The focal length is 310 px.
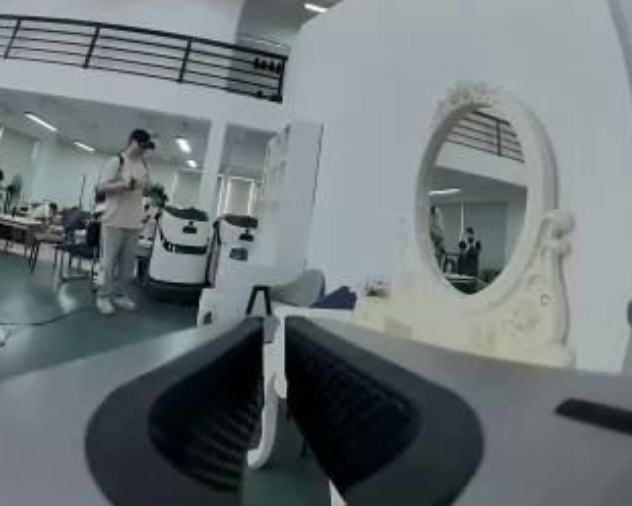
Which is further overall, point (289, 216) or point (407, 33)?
point (289, 216)

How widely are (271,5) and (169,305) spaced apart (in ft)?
15.666

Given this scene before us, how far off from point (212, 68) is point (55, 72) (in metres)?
2.342

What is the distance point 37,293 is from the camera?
2.335 metres

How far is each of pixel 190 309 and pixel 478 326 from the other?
9.558 ft

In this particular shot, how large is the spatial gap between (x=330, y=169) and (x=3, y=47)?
516.3cm

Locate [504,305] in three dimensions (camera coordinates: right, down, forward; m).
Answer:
(0.464, 0.146, 0.733)

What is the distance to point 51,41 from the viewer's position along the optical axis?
271.4 centimetres

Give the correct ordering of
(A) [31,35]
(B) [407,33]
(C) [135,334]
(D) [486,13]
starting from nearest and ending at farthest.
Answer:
(D) [486,13] → (B) [407,33] → (C) [135,334] → (A) [31,35]

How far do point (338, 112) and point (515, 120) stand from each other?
1.512 m

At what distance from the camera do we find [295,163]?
2.224 metres

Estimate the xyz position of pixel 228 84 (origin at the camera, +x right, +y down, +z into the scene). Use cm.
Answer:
(-124.0, -239.8, 382.2)

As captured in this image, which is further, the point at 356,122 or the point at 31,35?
the point at 31,35

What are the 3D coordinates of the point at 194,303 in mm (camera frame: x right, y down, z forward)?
(-1317, 599, 3283)

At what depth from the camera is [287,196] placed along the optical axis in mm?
2229

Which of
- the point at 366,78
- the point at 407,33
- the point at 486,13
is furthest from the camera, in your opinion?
the point at 366,78

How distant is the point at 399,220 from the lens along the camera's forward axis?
1.282 m

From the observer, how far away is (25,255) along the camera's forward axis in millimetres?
3280

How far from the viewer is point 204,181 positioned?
149.54 inches

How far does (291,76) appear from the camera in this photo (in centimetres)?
364.4

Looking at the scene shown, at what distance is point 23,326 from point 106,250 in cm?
112.2

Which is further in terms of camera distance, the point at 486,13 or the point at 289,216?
the point at 289,216

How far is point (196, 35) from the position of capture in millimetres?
3552
